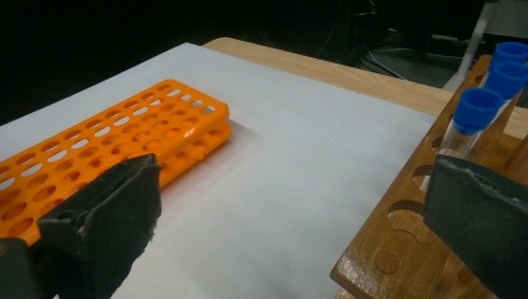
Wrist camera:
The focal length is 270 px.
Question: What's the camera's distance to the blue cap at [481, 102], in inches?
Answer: Looks like 5.0 inches.

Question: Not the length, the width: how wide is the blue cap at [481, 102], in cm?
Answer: About 1.7 centimeters across.

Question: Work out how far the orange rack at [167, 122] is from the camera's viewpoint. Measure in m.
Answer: The camera is 0.283 meters from the orange rack at [167, 122].

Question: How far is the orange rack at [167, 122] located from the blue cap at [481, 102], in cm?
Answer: The distance is about 25.7 centimeters.

